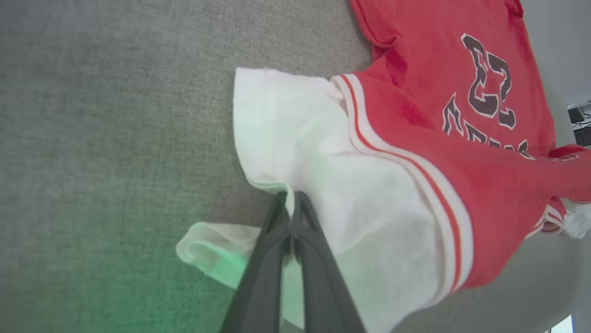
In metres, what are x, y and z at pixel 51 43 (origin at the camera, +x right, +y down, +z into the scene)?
(-0.102, -0.049, 0.090)

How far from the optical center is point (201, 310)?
9.7 cm

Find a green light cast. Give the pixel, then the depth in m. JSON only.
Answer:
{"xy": [152, 286], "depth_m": 0.091}

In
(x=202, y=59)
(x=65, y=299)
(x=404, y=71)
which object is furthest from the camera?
(x=404, y=71)

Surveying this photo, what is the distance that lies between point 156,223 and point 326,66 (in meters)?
0.123

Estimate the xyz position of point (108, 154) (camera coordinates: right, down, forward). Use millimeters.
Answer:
(-76, -2, 92)

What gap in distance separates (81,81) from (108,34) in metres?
0.025

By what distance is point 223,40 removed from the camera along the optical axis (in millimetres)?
118

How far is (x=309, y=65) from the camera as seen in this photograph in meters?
0.135

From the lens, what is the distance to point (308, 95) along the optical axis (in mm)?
116

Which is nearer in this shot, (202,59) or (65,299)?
(65,299)

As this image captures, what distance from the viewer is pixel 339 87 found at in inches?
4.85

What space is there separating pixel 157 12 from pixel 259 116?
0.233ft

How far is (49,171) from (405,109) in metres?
0.174

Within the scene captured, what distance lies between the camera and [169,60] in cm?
10.6

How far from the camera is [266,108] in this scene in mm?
110

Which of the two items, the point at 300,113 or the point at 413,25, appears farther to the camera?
the point at 413,25

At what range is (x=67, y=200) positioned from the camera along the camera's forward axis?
8.5cm
